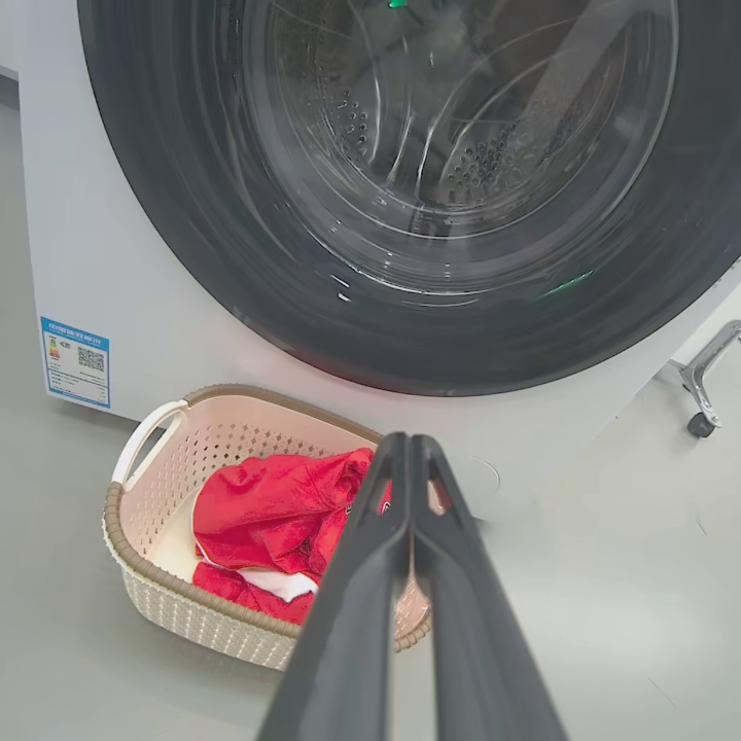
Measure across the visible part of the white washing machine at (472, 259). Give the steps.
True size ≈ 54.6 cm
Edge pixels: (32, 259), (736, 259)
Size in the image = 736 - 32 = 704 px
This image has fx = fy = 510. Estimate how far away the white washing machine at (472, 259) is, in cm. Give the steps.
Distance = focal length * true size / size in the image = 510 * 54.6 / 704 = 39.6 cm
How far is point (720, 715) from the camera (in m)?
0.621
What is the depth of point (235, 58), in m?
0.324
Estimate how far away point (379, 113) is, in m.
0.375
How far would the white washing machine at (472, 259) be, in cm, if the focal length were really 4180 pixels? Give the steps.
Distance = focal length * true size / size in the image = 4180 * 54.6 / 704 = 324.2 cm
